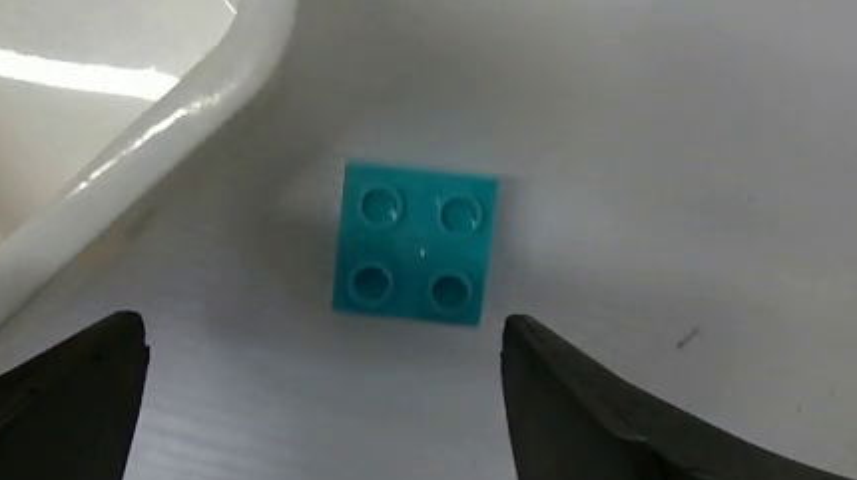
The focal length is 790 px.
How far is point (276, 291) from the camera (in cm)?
18.3
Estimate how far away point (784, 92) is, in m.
0.170
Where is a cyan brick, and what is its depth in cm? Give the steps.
Pixel: (421, 243)
Edge pixels: (339, 236), (489, 252)
Apparent span = √((489 − 339)² + (252 − 236)²) = 151 px
Physical span ≈ 3.1 cm
Distance = focal length × physical span / apparent span = 790 × 3.1 / 151 = 16.2 cm
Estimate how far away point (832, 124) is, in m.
0.171
